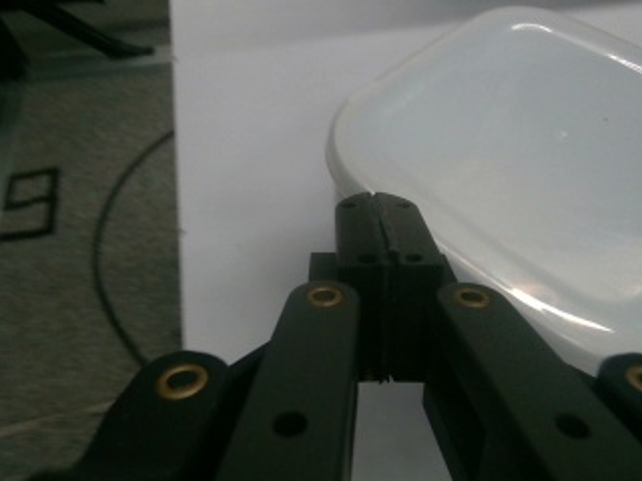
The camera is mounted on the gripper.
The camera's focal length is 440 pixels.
the carpeted floor @ column 39, row 249 camera depth (millimetres) ... 1066
the carpeted floor @ column 39, row 249 → point column 51, row 143 length (millimetres) ... 349
point column 51, row 143 vs point column 111, row 327 nearer ... point column 111, row 327
which nearer point column 149, row 321 vs point column 187, row 51 ... point column 187, row 51
point column 39, row 243 observed depth (millimetres) ... 1075
point column 9, row 271 z-depth (millimetres) ... 1039
point column 9, row 271 → point column 111, row 327 length (millimetres) ... 309
point column 19, row 213 depth estimate (millimetres) ... 1122
